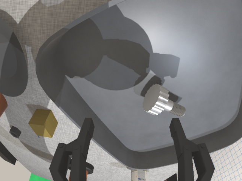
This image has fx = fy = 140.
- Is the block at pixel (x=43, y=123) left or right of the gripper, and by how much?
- left by 15.0 centimetres
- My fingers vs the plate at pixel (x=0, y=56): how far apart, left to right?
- left by 21.2 centimetres
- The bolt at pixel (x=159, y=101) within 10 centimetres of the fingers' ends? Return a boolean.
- true
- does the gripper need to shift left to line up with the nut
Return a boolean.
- true
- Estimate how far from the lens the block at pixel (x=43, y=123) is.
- 19.4 centimetres
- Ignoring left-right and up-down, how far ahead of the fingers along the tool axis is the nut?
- 5.3 centimetres
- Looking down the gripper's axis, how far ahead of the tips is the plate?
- 6.2 centimetres
